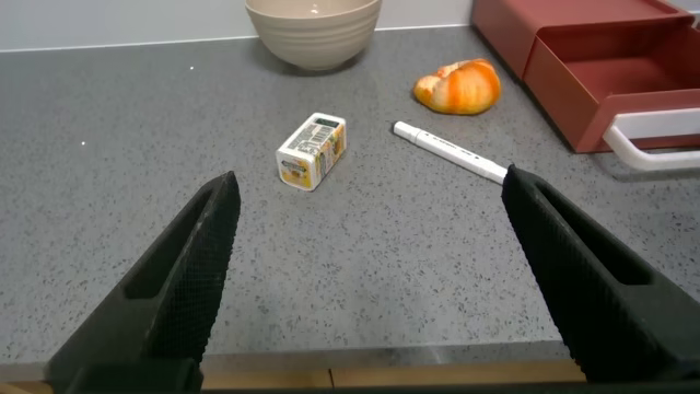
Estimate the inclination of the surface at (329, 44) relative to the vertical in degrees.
About 16°

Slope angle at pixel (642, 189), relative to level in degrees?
About 0°

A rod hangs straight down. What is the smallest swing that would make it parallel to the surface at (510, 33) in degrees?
About 1°

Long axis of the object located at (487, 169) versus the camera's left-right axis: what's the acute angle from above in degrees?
About 41°

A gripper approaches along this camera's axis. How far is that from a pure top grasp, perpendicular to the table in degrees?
About 44°

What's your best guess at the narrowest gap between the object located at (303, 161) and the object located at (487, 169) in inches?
About 2.3 in

